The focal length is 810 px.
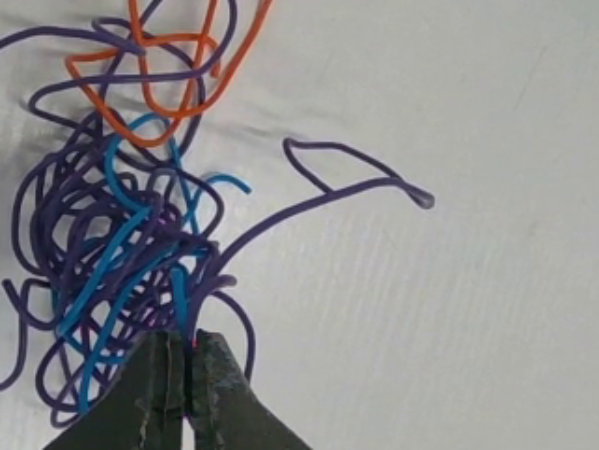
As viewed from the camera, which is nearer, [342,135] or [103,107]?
[103,107]

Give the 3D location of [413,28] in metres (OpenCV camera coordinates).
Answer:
(0.034, -0.062, 0.261)

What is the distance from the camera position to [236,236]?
243 mm

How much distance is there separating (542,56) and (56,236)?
0.175m

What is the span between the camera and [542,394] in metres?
0.312

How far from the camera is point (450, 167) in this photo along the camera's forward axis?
0.276 meters

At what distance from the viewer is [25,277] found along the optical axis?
21.6 centimetres

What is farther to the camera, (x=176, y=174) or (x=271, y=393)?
(x=271, y=393)

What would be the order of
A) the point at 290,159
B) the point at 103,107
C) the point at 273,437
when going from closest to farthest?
the point at 273,437 < the point at 103,107 < the point at 290,159

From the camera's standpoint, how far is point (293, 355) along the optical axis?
260 mm

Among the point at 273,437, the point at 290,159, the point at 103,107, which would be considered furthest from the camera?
the point at 290,159

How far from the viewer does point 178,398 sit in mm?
104

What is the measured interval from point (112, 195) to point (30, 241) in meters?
0.027

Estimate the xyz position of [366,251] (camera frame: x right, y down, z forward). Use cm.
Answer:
(2.0, 0.9, 26.6)

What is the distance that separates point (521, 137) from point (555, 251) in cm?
4.5

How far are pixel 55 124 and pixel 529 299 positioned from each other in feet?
0.595

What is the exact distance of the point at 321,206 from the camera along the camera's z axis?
0.839ft

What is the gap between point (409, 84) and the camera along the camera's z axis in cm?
26.4

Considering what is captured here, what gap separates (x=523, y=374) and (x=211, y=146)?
0.495 feet

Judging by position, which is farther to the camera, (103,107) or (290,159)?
(290,159)

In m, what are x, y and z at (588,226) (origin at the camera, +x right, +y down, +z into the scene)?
(0.104, 0.001, 0.309)

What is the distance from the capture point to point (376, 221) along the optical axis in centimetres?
26.6

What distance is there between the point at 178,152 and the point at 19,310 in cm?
6.3
